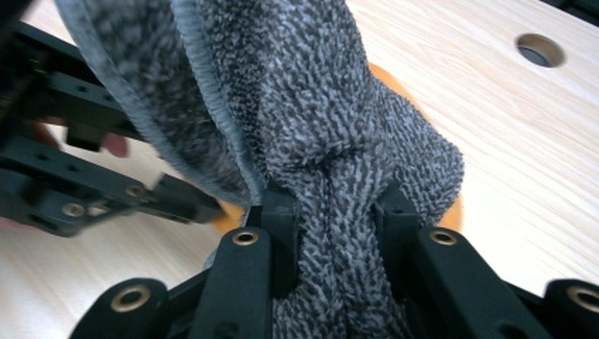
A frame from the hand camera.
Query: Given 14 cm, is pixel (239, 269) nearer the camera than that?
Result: Yes
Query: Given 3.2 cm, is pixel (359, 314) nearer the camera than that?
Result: No
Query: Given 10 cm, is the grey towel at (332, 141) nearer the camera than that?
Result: Yes
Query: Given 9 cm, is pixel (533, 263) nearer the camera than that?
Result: No
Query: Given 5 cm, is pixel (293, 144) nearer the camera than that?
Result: No
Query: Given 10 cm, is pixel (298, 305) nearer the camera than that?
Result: Yes
